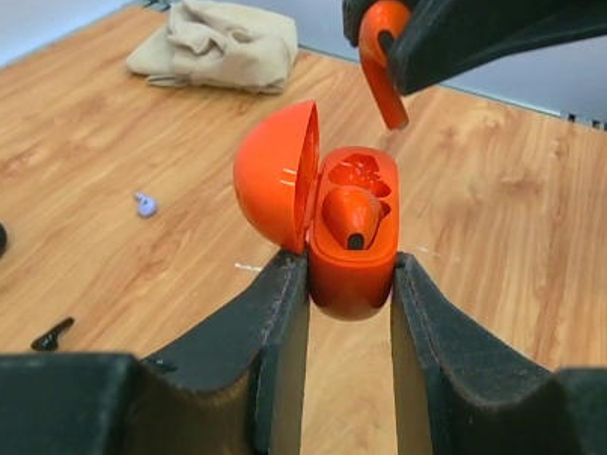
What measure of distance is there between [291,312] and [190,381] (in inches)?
1.42

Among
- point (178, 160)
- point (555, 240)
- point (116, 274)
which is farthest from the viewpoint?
point (178, 160)

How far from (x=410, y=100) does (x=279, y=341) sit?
63.5 cm

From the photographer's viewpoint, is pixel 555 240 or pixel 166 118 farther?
pixel 166 118

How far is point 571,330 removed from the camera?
1.436 feet

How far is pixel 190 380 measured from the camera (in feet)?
0.230

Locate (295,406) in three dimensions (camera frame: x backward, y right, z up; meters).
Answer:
(-0.115, -0.001, -0.034)

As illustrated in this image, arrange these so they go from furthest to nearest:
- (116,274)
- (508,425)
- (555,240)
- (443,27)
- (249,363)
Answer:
1. (555,240)
2. (116,274)
3. (443,27)
4. (249,363)
5. (508,425)

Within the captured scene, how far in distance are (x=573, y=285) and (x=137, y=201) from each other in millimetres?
378

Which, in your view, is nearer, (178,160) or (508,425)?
(508,425)

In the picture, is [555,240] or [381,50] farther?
[555,240]

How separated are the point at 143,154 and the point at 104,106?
0.349 ft

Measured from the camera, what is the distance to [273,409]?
0.085 metres

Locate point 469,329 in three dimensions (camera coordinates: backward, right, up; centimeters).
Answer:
(-9.3, 2.6, -1.6)

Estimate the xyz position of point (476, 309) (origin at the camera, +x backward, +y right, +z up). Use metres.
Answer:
(-0.450, 0.134, -0.063)

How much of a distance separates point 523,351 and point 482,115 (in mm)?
336

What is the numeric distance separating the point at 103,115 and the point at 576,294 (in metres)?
0.493

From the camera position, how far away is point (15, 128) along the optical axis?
606mm

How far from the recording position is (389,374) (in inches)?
15.95

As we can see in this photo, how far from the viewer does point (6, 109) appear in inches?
24.87

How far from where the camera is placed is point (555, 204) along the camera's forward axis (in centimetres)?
55.1

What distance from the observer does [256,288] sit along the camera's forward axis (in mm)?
114

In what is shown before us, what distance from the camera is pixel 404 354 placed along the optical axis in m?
0.102
